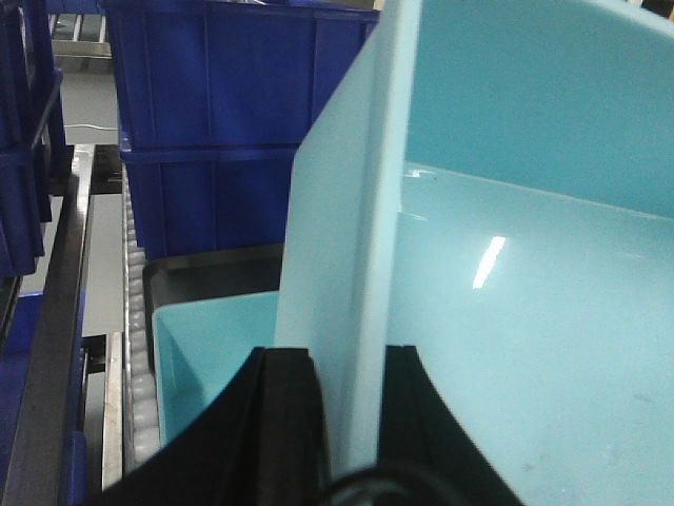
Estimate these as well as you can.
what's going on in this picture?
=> a dark gripper is up against a pale teal, smooth-sided container, with dark blue bins and metal rails behind it.
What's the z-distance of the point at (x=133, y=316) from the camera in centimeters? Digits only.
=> 65.2
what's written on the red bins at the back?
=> those bins are dark blue, not red
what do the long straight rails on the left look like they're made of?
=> they look like metal.
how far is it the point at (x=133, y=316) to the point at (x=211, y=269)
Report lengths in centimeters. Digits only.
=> 12.0
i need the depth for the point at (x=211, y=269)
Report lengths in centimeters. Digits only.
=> 72.3
